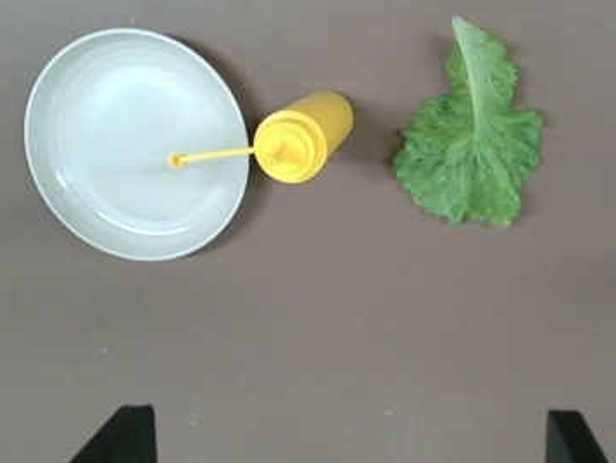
Measured from the camera, the table at 351,455 is 65.6 cm away.
The camera is separated from the spot at pixel 6,391 by 72.1 cm.
The range from the camera to the spot at pixel 577,241 is 54.4 cm.
In this image, the depth of the spot at pixel 599,372 is roughly 57.4 cm.
